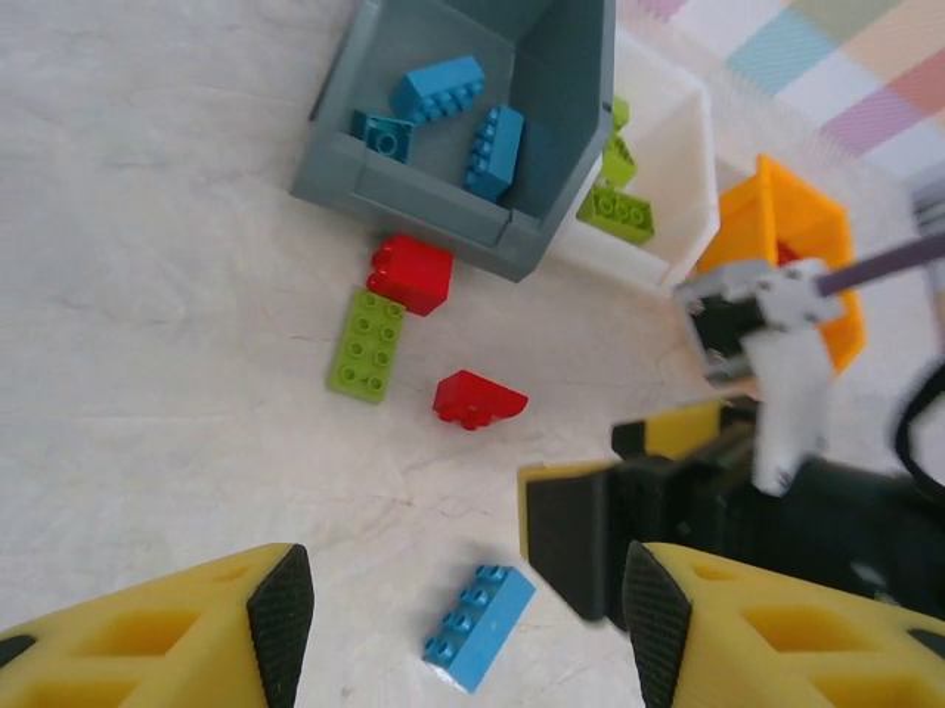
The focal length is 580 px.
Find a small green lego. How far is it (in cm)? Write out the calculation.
Pixel: (362, 362)
Edge pixels: (341, 338), (393, 354)
Span in the image = sqrt((393 - 341)^2 + (354 - 338)^2) = 54 px
True span ≈ 3.2 cm
Depth = focal length * true span / span in the image = 580 * 3.2 / 54 = 34.4 cm
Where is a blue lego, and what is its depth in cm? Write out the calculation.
Pixel: (477, 627)
Edge pixels: (446, 672), (515, 569)
Span in the image = sqrt((515 - 446)^2 + (672 - 569)^2) = 124 px
True span ≈ 6.2 cm
Depth = focal length * true span / span in the image = 580 * 6.2 / 124 = 29.0 cm
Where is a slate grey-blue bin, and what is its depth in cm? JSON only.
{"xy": [542, 52], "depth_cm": 43.5}
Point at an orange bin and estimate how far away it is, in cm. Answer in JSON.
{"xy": [759, 217], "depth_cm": 46.4}
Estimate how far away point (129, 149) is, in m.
0.31
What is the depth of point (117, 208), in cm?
30.1
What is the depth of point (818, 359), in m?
0.19
